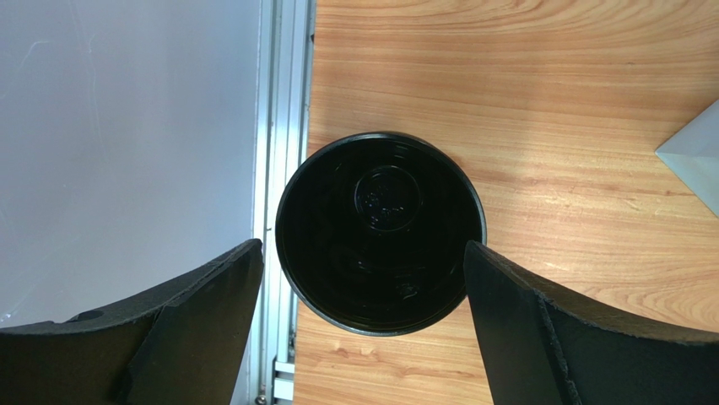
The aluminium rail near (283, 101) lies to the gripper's left.
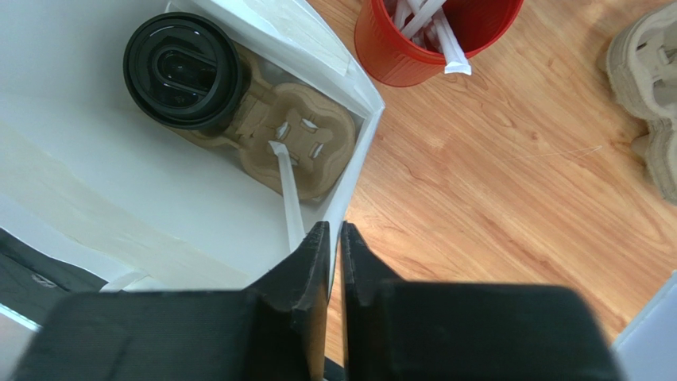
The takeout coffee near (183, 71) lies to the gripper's left.
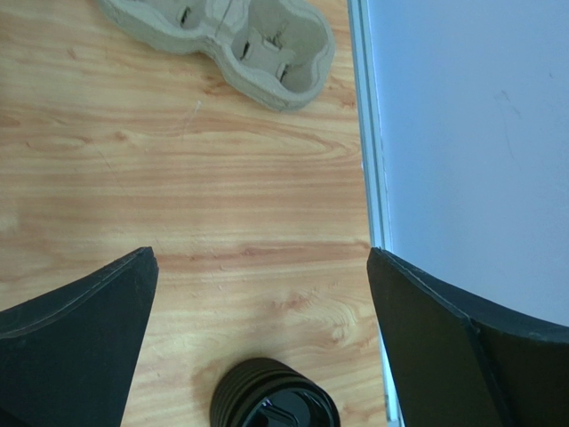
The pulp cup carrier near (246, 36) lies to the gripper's left.
